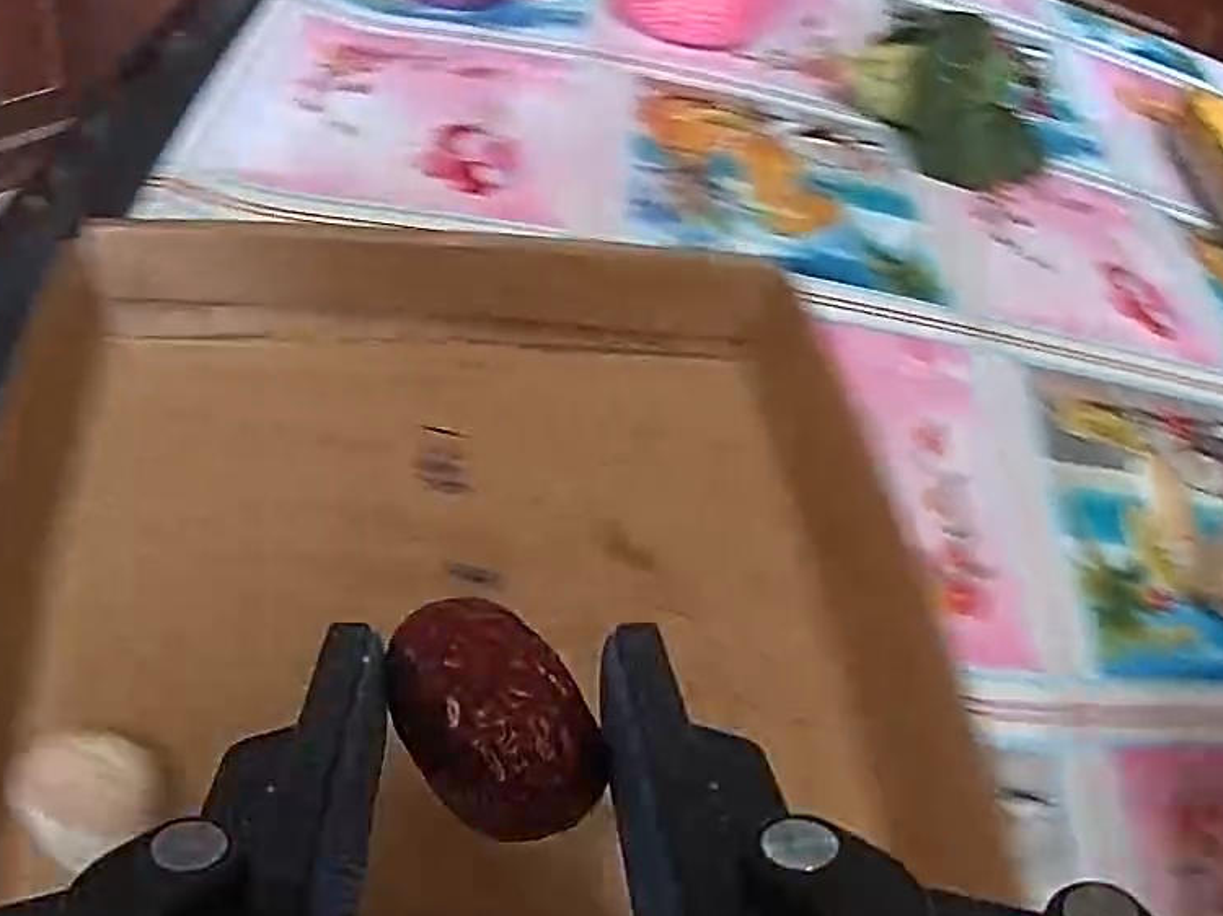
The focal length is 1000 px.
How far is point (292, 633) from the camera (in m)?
0.220
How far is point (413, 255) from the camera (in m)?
0.271
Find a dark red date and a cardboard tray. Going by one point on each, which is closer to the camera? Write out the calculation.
Dark red date: at (498, 719), depth ≈ 10.6 cm
Cardboard tray: at (336, 434), depth ≈ 26.2 cm
Depths: 10.6 < 26.2
Closer: dark red date
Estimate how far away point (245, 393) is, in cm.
26.8
